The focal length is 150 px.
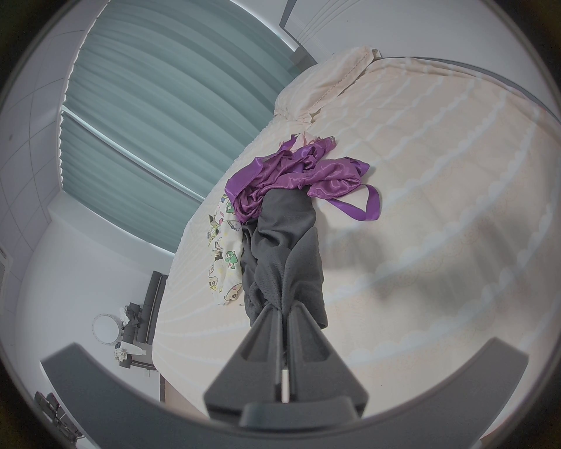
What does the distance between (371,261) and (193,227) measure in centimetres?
128.2

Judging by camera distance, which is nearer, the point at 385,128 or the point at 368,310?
the point at 368,310

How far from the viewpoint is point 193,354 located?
341mm

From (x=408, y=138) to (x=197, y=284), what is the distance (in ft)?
2.444

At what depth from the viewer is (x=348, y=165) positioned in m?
0.202

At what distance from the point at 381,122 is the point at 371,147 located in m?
0.082

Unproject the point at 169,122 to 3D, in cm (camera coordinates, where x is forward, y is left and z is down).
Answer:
(107.8, 105.9, -98.8)

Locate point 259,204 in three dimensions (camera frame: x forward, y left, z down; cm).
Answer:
(30.8, 4.1, -4.1)

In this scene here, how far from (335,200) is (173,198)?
6.931 ft

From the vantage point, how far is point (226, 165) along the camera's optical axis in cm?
152.6

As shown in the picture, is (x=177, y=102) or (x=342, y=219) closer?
(x=342, y=219)

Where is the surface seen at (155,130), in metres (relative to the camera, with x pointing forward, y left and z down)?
(1.095, 1.254, -0.945)

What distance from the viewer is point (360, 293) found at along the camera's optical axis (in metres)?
0.153

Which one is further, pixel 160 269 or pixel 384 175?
pixel 160 269

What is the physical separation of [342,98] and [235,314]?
68.6 cm

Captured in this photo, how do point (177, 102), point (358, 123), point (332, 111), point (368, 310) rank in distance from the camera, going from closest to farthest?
point (368, 310) < point (358, 123) < point (332, 111) < point (177, 102)

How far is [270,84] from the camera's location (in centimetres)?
101.9

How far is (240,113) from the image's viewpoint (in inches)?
45.98

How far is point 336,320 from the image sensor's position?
15.7 centimetres

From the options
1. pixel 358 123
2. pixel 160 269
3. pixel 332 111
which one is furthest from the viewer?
pixel 160 269

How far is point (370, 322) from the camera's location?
129 millimetres

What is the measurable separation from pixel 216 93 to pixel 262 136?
2.509ft

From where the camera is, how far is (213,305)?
1.222 feet
